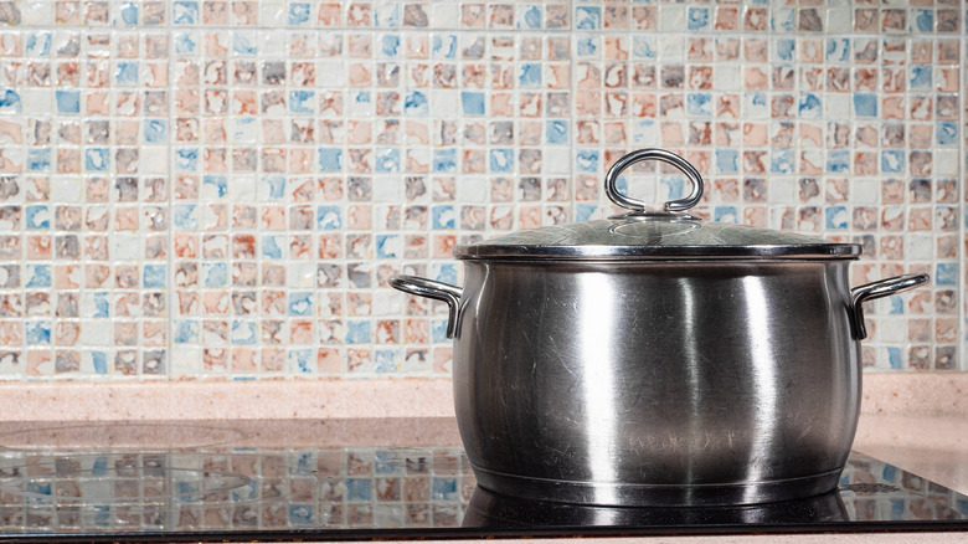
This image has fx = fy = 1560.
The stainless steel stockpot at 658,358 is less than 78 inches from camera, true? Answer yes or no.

Yes.

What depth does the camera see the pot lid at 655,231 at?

38.5 inches.

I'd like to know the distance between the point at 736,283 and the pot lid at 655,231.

2.5 inches.

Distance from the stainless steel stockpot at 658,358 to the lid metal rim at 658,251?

2.5 inches.

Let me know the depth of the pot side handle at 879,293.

39.9 inches.

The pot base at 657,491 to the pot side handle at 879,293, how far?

8.0 inches.

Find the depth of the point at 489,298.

39.3 inches.

